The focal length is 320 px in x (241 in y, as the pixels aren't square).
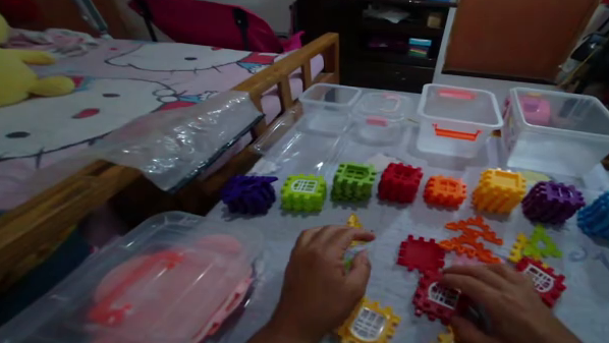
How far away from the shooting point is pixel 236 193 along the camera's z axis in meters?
0.436

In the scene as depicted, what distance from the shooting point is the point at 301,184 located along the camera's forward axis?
453mm

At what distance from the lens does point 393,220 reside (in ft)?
1.410

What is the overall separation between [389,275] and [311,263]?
0.395ft

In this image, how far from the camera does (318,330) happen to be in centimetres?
28.3

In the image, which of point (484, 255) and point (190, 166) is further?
point (190, 166)

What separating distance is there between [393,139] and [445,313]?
0.386 metres

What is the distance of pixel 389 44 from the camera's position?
5.678 feet

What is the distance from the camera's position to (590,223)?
1.204 feet

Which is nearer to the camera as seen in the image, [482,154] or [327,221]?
[327,221]

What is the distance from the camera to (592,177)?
0.452 meters

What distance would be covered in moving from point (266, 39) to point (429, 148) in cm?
103.8

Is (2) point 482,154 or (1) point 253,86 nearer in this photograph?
(2) point 482,154

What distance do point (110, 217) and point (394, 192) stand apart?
360 mm

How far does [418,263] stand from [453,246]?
54mm

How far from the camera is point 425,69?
1.743m

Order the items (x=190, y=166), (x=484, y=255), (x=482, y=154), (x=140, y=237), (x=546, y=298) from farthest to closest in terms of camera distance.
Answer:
(x=482, y=154) → (x=190, y=166) → (x=140, y=237) → (x=484, y=255) → (x=546, y=298)

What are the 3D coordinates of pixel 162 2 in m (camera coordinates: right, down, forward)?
(-0.527, -0.857, 1.271)

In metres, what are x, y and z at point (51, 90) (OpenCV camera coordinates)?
(-0.655, -0.298, 1.004)

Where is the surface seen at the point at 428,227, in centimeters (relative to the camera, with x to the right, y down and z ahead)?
(16.8, 10.2, 41.3)

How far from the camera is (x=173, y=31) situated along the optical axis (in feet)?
4.341

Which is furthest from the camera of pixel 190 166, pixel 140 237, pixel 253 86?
pixel 253 86

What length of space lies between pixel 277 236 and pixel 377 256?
12.8 cm
